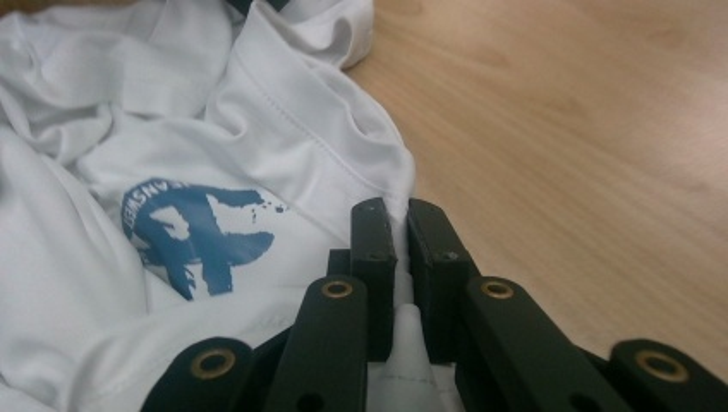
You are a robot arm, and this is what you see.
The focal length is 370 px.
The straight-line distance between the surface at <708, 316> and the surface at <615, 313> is 2.6 centimeters.
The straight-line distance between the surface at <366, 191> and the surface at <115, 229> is 6.8 centimeters.
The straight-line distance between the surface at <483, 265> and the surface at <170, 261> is 9.2 centimeters.
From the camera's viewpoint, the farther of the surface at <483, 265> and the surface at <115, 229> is the surface at <483, 265>.
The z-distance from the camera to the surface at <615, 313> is 11.1 centimeters.
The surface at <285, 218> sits 10.2 centimeters from the camera.
